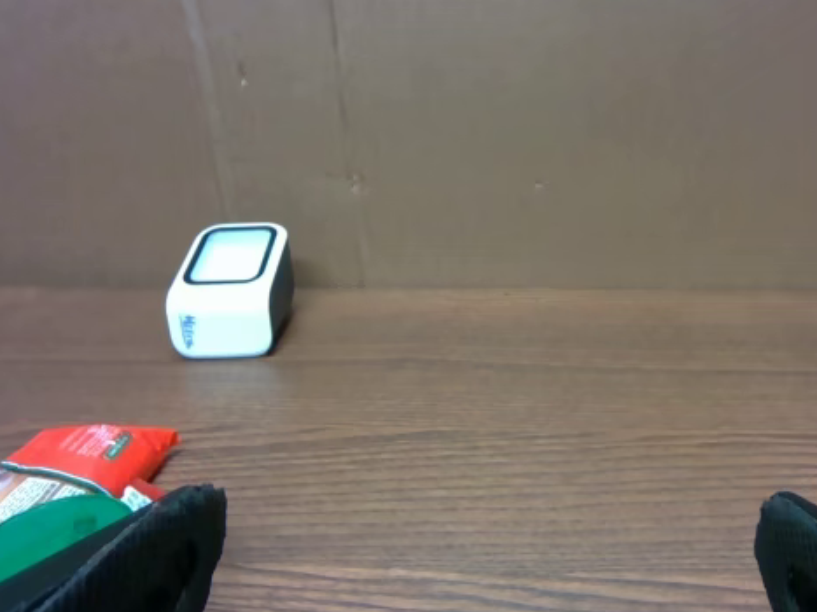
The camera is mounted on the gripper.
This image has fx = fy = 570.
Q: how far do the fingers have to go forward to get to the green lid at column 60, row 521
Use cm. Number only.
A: 9.8
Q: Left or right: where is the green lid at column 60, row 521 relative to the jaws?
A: left
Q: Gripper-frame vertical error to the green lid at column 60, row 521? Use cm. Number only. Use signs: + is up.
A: -10.1
